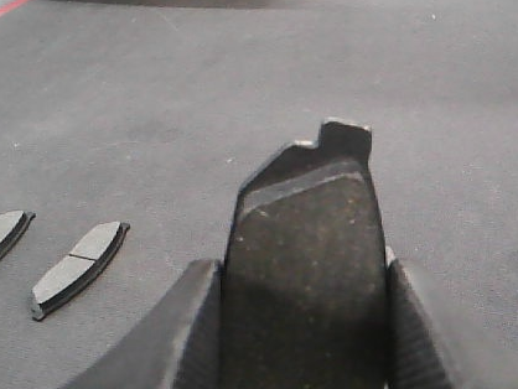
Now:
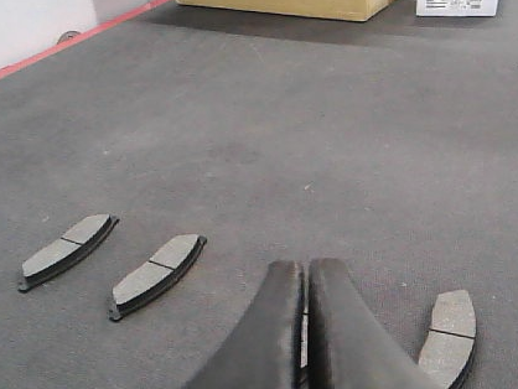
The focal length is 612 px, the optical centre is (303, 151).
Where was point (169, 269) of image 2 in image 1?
[91, 260]
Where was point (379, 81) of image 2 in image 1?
[297, 43]
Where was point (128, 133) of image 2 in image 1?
[39, 121]
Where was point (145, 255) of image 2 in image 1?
[65, 249]
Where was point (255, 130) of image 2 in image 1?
[174, 106]
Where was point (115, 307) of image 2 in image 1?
[38, 306]
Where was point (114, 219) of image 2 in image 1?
[30, 215]
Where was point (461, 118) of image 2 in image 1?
[379, 74]
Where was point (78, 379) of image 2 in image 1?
[4, 385]
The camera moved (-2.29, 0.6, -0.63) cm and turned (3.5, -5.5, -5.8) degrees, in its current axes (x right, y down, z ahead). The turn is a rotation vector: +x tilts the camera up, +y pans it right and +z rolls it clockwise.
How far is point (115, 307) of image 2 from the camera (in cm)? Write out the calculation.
In image 1: (38, 306)
Lens distortion: small
Without the rotation = (38, 306) rotated by (-3.5, 5.5, 5.8) degrees = (86, 316)
Parallax in x = 86 − 115 = -29 px
Pixels from centre = 86 − 303 = -217 px
Depth = (focal length × move right − pixels from centre × move ahead) ÷ parallax = (612 × (-2.29) − (-217) × (-0.63)) ÷ (-29) = (-1401.48 − 136.71) ÷ (-29) = -1538.19 ÷ (-29) = 53.0 cm
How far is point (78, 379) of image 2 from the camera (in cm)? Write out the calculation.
In image 1: (4, 385)
Lens distortion: small
Without the rotation = (4, 385) rotated by (-3.5, 5.5, 5.8) degrees = (45, 389)
Parallax in x = 45 − 78 = -33 px
Pixels from centre = 45 − 303 = -258 px
Depth = (focal length × move right − pixels from centre × move ahead) ÷ parallax = (612 × (-2.29) − (-258) × (-0.63)) ÷ (-33) = (-1401.48 − 162.54) ÷ (-33) = -1564.02 ÷ (-33) = 47.4 cm
